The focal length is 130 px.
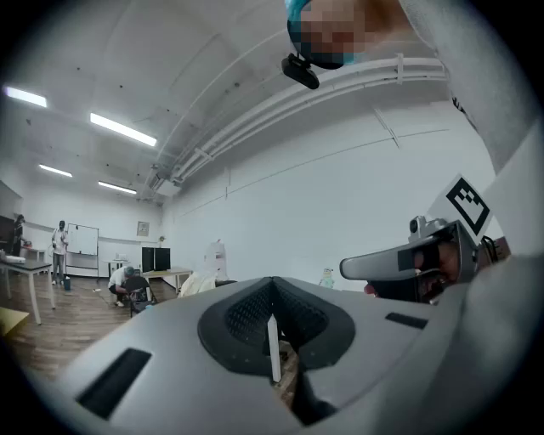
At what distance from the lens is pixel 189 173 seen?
2.37m

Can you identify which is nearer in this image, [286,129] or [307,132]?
[307,132]

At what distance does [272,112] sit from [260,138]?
69.3cm

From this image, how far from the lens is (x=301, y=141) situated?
1599 mm

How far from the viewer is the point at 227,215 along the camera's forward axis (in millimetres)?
2088

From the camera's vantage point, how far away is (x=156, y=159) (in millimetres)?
1977

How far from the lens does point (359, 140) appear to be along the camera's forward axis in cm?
119.6

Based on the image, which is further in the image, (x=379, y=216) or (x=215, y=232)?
(x=215, y=232)

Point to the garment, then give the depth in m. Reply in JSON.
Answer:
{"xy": [197, 283], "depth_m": 0.613}

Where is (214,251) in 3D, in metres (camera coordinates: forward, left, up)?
(1.867, 0.875, -0.554)

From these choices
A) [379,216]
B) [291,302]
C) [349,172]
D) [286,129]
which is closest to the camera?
[291,302]

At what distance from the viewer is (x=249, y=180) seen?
1955 mm

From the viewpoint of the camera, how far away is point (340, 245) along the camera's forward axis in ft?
3.82

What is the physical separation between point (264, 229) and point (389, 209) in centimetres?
141.1

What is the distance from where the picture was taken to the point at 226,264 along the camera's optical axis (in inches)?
75.66

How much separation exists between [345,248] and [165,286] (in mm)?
4805

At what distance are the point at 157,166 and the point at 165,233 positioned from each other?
2.72 m

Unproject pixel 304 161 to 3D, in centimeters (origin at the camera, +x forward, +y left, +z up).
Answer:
(152.1, -42.3, 67.6)
